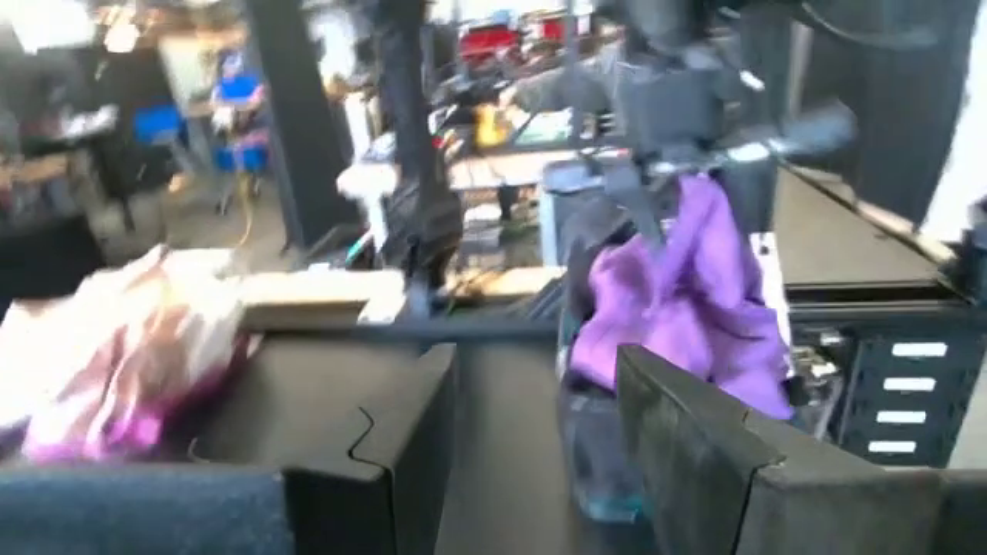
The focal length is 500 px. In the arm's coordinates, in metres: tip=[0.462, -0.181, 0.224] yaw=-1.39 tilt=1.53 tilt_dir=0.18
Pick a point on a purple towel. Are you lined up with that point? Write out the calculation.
Purple towel: at (679, 301)
Going straight down, the gripper lands: below the picture
Error right in the picture ≈ 0.095 m
Error up in the picture ≈ 0.185 m
Picture right, in the arm's axes = (cos(yaw), sin(yaw)) = (cos(-1.39), sin(-1.39)) = (0.180, -0.984)
Picture up, in the arm's axes = (-sin(yaw), cos(yaw)) = (0.984, 0.180)
Move = error right × picture right + error up × picture up = 0.095 × (0.180, -0.984) + 0.185 × (0.984, 0.180) = (0.199, -0.060) m
New position = tip + move = (0.462, -0.181) + (0.199, -0.060) = (0.661, -0.241) m
Distance to move = √(0.199² + (-0.060)²) = 0.208 m
Lined up (within 0.02 m)? 0.208 ≥ 0.02, so no
